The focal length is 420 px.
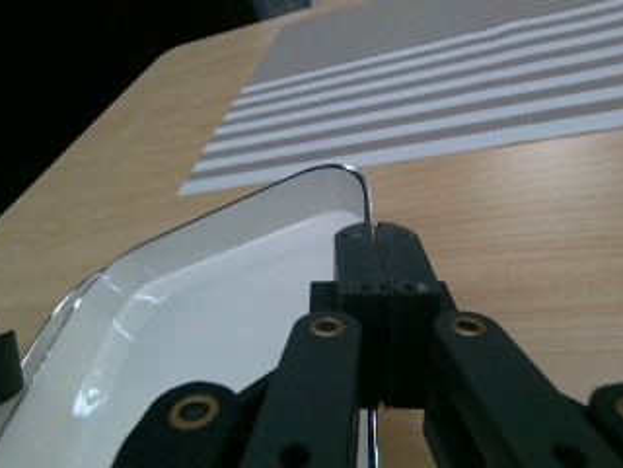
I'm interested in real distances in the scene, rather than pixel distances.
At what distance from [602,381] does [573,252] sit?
0.052 meters

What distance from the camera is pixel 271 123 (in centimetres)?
31.9

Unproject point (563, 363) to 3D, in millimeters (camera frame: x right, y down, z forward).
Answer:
(81, 42, 131)

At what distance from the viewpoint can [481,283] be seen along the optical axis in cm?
16.2

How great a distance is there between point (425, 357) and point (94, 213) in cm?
30.0

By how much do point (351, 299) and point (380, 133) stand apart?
0.201 m

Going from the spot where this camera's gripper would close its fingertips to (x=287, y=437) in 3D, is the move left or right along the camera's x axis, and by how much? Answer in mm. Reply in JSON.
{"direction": "left", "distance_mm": 19}

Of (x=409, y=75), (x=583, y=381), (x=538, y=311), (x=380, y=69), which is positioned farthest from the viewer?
(x=380, y=69)

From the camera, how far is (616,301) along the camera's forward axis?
0.452 feet

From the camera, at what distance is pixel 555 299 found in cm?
14.7

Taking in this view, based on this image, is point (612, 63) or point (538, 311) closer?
point (538, 311)

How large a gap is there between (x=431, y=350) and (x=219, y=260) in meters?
0.157

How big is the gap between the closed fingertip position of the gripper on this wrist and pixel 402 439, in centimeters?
6.4

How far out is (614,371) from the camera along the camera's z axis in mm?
124

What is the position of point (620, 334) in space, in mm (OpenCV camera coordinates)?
(100, 33, 131)

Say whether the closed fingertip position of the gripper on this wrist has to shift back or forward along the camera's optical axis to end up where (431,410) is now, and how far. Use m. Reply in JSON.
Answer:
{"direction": "back", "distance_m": 0.036}

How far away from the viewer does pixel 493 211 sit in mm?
185

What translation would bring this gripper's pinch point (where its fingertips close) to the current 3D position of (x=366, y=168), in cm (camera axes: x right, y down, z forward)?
(1.6, -4.4, 12.8)

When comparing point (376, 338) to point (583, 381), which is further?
point (583, 381)

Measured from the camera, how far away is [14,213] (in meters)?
0.366

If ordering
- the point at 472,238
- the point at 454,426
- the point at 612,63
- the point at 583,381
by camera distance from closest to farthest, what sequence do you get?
1. the point at 454,426
2. the point at 583,381
3. the point at 472,238
4. the point at 612,63

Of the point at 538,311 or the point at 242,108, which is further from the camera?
the point at 242,108

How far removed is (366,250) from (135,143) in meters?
0.348

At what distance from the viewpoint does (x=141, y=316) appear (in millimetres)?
211

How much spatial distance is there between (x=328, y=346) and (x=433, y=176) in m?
0.168

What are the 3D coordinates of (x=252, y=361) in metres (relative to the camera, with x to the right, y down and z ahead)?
(-0.023, 0.049, 0.166)

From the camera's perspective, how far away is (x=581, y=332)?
135mm
